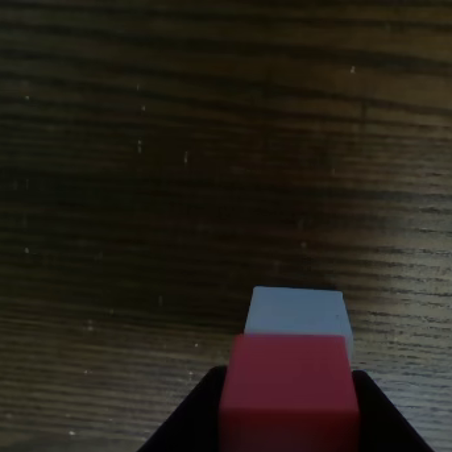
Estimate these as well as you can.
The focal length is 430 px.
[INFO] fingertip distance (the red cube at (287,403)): 21 mm
